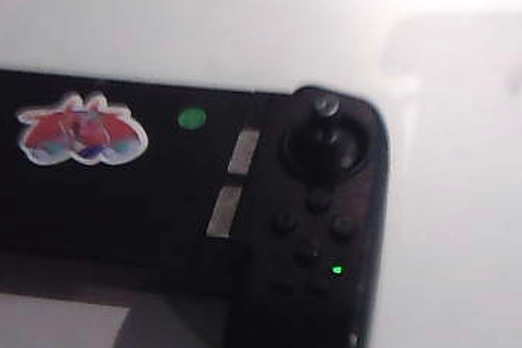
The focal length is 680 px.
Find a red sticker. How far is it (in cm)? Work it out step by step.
Position in the image: (80, 133)
Edges: (23, 129), (144, 129)
Span in the image = 144 - 23 = 121 px
True span: about 4.3 cm
Distance from the camera = focal length * true span / span in the image = 680 * 4.3 / 121 = 24.2 cm
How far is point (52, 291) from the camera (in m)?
0.241
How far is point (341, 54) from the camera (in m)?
0.303
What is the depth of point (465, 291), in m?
0.237
